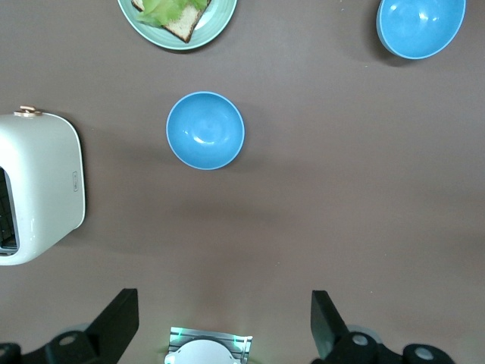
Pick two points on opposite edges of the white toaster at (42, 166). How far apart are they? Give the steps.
Real size ≈ 24.2 cm
Opposite edges: (42, 112), (42, 252)
Size in pixels = 252 − 112 = 140 px
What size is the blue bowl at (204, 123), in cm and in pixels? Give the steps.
Real size ≈ 13.6 cm
Opposite edges: (166, 130), (244, 130)
Size in pixels = 244 − 166 = 78 px
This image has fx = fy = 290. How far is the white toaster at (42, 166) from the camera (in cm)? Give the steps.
Distance from the camera = focal length × real size ÷ size in pixels = 290 × 24.2 ÷ 140 = 50.1 cm
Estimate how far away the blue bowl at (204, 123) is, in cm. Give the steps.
Distance from the camera = focal length × real size ÷ size in pixels = 290 × 13.6 ÷ 78 = 50.6 cm
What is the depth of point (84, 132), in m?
0.556
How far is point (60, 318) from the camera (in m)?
0.685
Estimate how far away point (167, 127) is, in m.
0.505
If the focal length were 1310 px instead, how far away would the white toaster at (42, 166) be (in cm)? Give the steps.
Distance from the camera = focal length × real size ÷ size in pixels = 1310 × 24.2 ÷ 140 = 226.4 cm
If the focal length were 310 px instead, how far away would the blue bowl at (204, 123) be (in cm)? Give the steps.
Distance from the camera = focal length × real size ÷ size in pixels = 310 × 13.6 ÷ 78 = 54.1 cm
